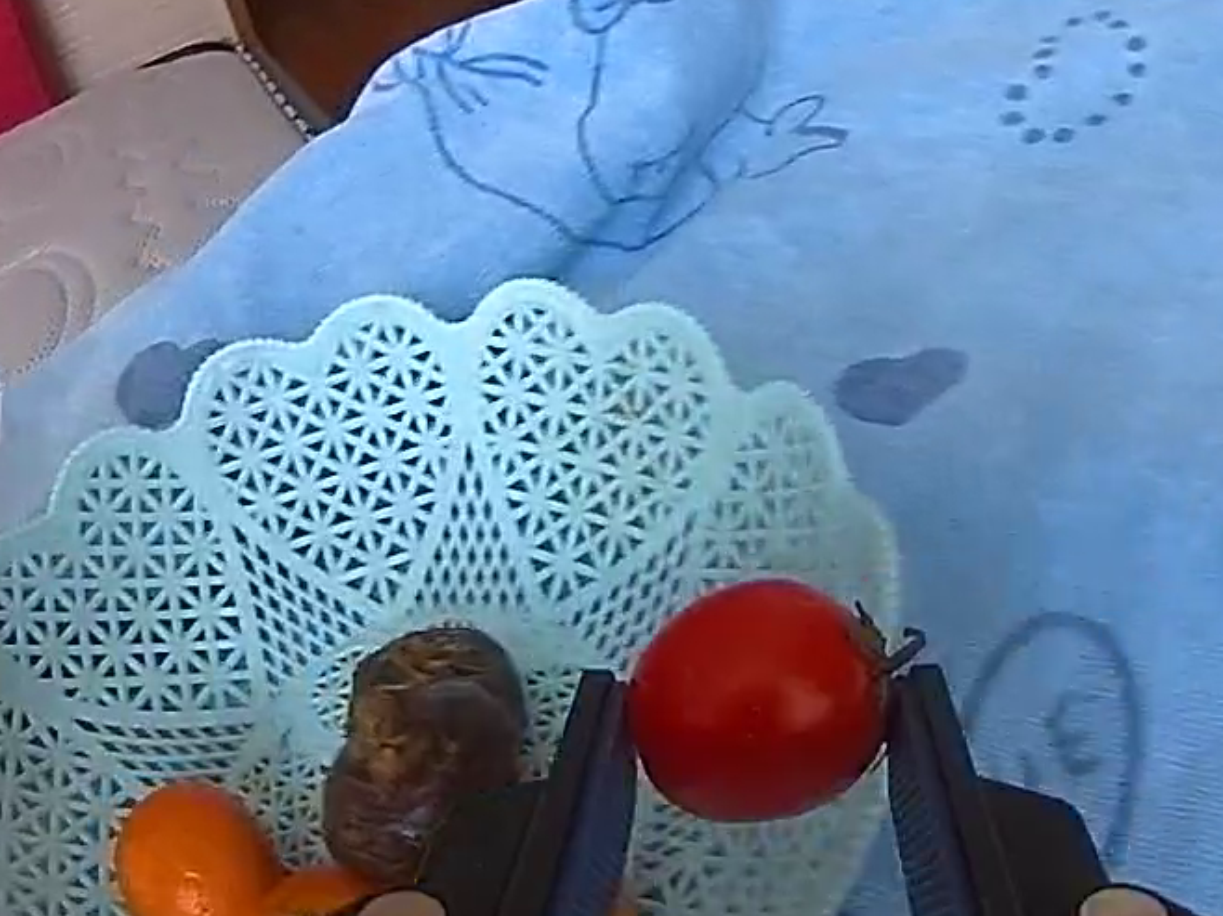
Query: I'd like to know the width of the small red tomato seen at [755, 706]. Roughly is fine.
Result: 1 inch.
